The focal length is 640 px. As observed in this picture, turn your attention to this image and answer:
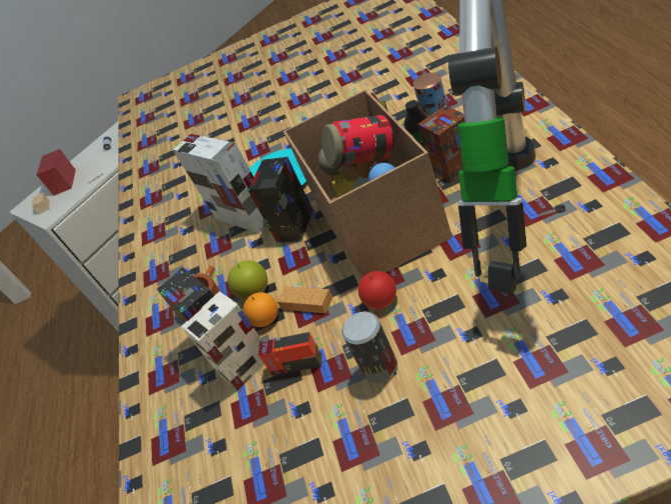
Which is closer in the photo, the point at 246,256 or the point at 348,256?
the point at 348,256

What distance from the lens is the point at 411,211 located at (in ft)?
4.009

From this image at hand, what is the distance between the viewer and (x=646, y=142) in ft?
8.230

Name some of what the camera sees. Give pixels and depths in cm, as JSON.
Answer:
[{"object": "box", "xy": [226, 339], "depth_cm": 114.2}, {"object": "can", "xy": [429, 92], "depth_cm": 149.9}]

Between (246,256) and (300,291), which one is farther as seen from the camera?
(246,256)

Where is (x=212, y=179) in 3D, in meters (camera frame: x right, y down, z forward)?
(-0.279, -0.164, 1.454)

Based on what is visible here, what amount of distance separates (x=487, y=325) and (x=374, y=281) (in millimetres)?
218

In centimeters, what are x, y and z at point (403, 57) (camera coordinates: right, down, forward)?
(19.9, -56.4, 186.8)

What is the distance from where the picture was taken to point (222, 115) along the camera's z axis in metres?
1.988

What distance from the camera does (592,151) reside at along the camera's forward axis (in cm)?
133.9

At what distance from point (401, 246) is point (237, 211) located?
437 millimetres

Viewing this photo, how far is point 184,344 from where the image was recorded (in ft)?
4.398

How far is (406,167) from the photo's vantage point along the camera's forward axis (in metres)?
1.157

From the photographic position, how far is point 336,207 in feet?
3.791

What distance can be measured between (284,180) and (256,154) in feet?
1.363

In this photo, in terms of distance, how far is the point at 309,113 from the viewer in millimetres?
1824

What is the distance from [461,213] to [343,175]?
38.6cm

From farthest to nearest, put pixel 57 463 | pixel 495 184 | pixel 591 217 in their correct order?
pixel 57 463
pixel 591 217
pixel 495 184
